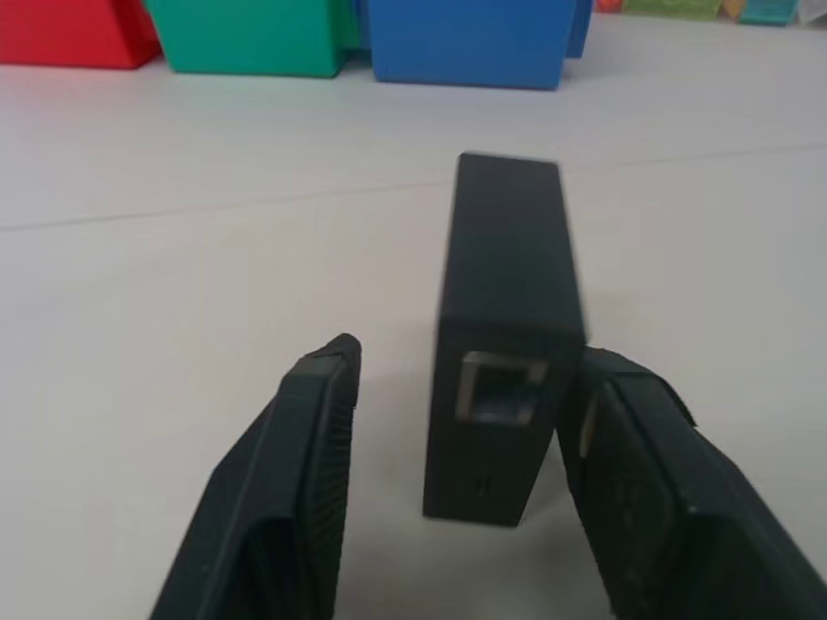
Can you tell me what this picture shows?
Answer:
Two dark gripper fingers are on either side of a black rectangular box on a white surface, with red, green and blue containers in the background.
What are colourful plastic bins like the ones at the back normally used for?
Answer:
Storing or sorting small items
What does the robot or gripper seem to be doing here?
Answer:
Gripping or reaching for a black box
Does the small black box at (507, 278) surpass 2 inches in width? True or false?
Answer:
False.
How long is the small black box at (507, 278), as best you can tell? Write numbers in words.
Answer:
Three inches.
